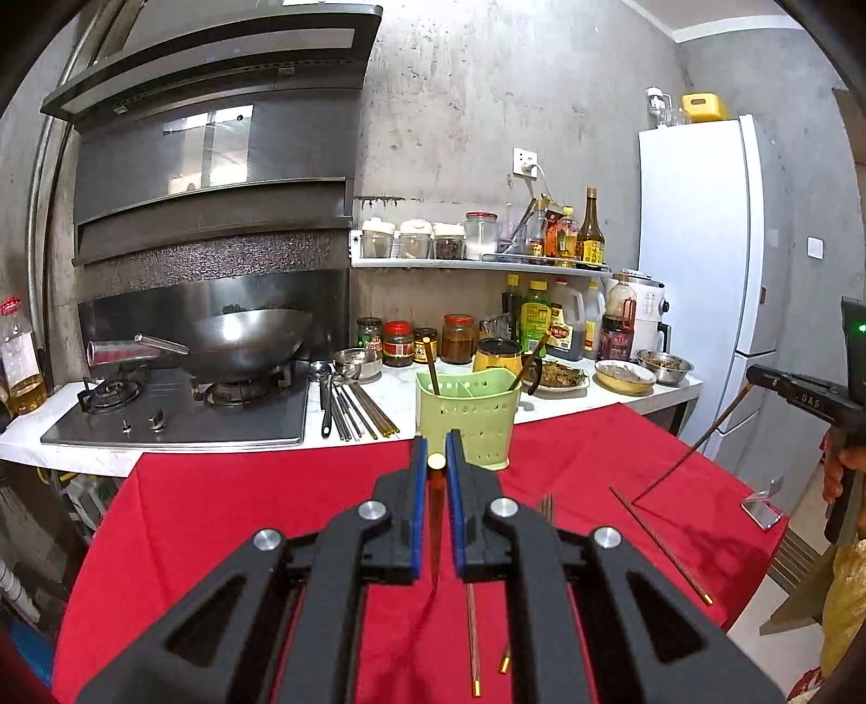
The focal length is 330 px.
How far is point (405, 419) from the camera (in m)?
0.62
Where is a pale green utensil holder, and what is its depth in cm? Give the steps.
Pixel: (476, 404)
Edges: (416, 416), (513, 419)
Apparent size = √((513 - 416)² + (419 - 416)²) = 97 px
Real size ≈ 13.5 cm
Depth = focal length × real size / apparent size = 330 × 13.5 / 97 = 45.9 cm
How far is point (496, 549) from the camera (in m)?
0.07
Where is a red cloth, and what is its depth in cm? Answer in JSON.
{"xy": [182, 512], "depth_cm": 31.5}
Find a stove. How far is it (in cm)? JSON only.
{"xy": [145, 409], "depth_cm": 52.7}
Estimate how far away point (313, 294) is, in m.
0.83
